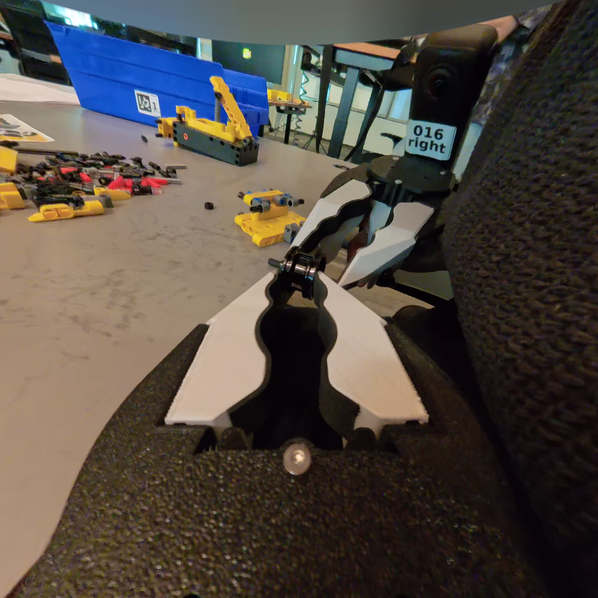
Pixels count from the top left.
Prompt: From where this photo was taken, how far away is point (497, 190) (cm)? A rough figure will do. Digits only.
Response: 9

Prompt: From the camera, how far is point (369, 224) (cm)? A rough figure will do. Digits only.
Response: 22

Prompt: Which of point (210, 307) and point (142, 542) is at the front, depth-wise?
Response: point (142, 542)

Prompt: Please tell me whether point (538, 236) or point (144, 519) is farther from the camera.
Response: point (538, 236)

Prompt: Compute the norm of the vector from point (142, 542) to point (538, 236). (Unit: cm) A rough figure will do. Digits only.
Response: 11

Prompt: From where this photo was taken, how far away is point (83, 397) (cm)? A rough figure will do. Digits only.
Response: 8

Prompt: Give me the direct distance from point (497, 190) to point (210, 307). (Unit: cm) A rough figure will do. Digits only.
Response: 13

Prompt: Any idea how far point (83, 397) is from point (369, 224) (cm)? A rough figure will do. Digits only.
Response: 22

